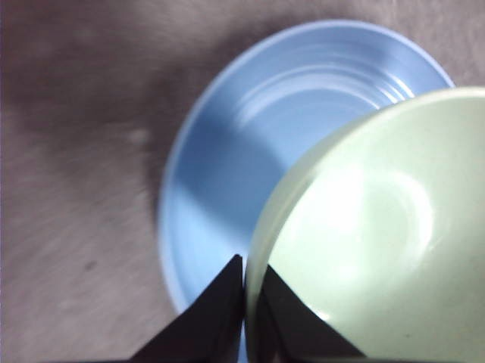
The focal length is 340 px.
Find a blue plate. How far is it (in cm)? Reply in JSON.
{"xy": [319, 75], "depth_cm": 19.8}
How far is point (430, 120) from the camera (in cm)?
13.6
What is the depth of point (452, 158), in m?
0.152
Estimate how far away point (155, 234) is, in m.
0.188
